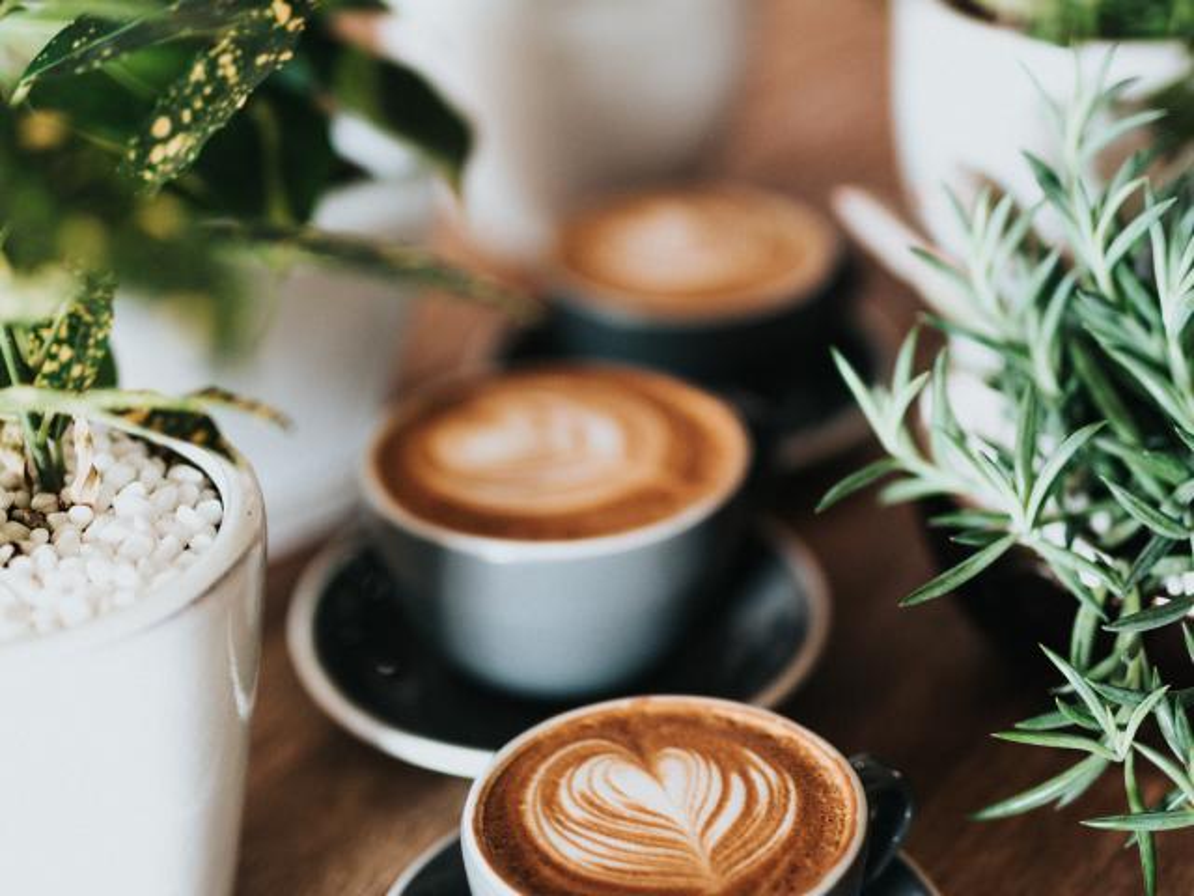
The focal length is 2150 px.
Planning a pinch grasp on the coffee cup located at (555,518): how wide is it? [centimetres] Tell me briefly.

About 10 centimeters across.

Longest side of the coffee drink located at (562,454) — how long? [centimetres] Tell me briefly.

Somewhere around 10 centimeters.

How far off is the coffee drink located at (562,454) from whoever took this picture? [centimetres] Tell me briefly.

About 58 centimeters.

How much length does the saucer located at (482,717) have? [centimetres] Tell me briefly.

Somewhere around 14 centimeters.

